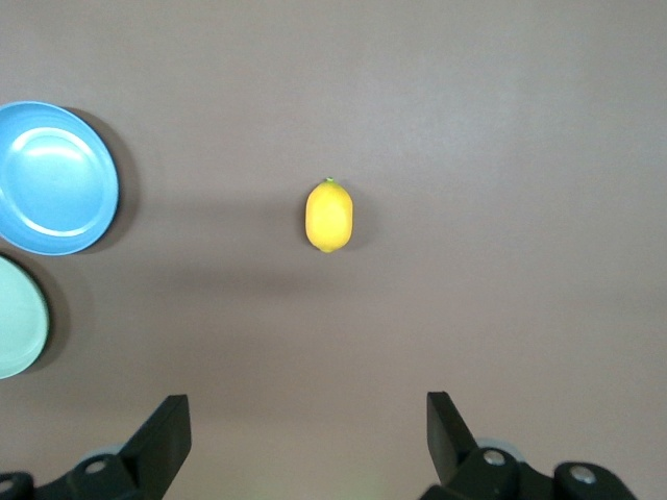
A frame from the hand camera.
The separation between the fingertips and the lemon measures 34.0 centimeters.
